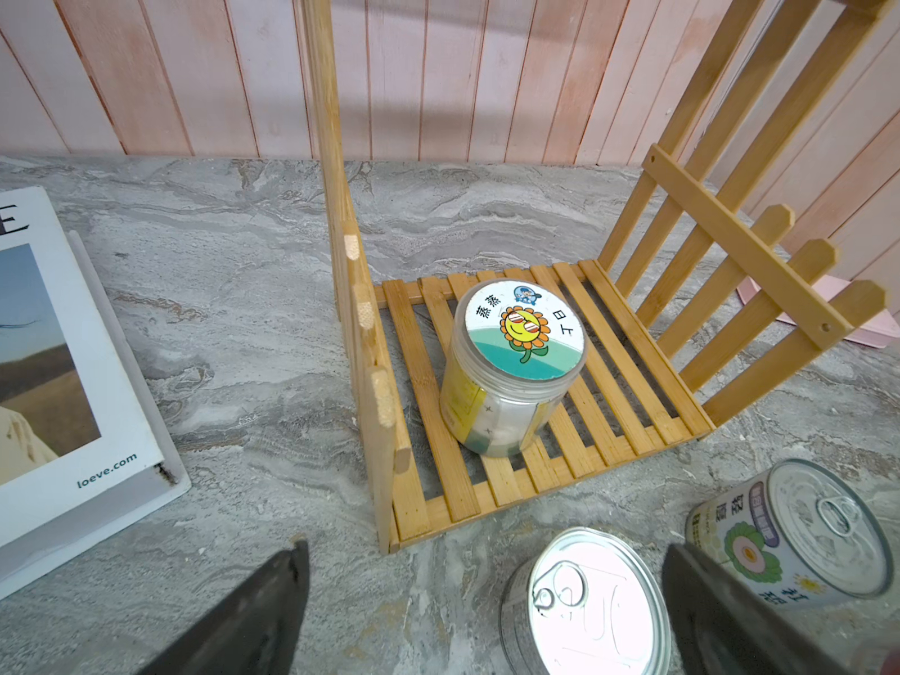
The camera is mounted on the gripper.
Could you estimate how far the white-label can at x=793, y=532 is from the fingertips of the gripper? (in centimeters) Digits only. 21.7
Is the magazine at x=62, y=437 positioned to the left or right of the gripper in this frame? left
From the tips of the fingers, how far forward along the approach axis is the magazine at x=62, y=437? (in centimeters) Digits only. 9.7
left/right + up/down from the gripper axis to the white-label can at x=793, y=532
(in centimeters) right: 17.5, down: 9.8
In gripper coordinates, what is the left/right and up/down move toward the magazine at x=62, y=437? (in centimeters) left: 22.6, down: 4.4
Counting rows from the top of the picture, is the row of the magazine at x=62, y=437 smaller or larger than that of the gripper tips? smaller
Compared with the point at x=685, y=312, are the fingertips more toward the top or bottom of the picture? bottom
